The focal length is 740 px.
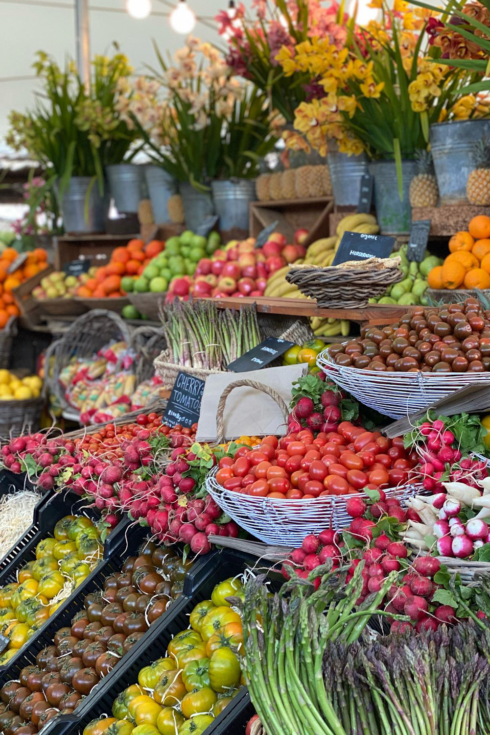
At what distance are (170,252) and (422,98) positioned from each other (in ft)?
7.39

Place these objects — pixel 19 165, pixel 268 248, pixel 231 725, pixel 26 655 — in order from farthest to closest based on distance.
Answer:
pixel 19 165 > pixel 268 248 > pixel 26 655 > pixel 231 725

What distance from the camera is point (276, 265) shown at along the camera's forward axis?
4086 mm

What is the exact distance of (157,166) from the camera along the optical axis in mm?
5352

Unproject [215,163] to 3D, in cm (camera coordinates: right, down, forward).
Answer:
(-20, -139, 507)

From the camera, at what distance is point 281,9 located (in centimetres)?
419

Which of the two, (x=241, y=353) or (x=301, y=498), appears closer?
(x=301, y=498)

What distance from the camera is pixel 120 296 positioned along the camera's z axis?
16.8ft

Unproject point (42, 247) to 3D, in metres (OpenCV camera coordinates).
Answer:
(-1.83, -1.09, 6.74)

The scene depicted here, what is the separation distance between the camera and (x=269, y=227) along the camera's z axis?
4.49m

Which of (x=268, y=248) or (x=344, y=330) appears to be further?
(x=268, y=248)

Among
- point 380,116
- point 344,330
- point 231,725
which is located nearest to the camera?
point 231,725

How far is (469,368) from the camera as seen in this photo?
5.94 ft

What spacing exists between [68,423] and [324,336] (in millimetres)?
3143

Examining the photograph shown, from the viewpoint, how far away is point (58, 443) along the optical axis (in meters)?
2.87

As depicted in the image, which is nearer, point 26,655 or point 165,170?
point 26,655

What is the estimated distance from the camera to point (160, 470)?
2301 millimetres

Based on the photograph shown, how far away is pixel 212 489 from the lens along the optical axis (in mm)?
1954

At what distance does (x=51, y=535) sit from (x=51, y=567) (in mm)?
213

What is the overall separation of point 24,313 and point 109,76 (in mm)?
1974

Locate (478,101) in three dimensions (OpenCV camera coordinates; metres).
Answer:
(1.11, -1.26, 3.53)

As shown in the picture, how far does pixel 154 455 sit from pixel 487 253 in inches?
57.9

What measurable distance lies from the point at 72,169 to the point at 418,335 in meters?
4.38
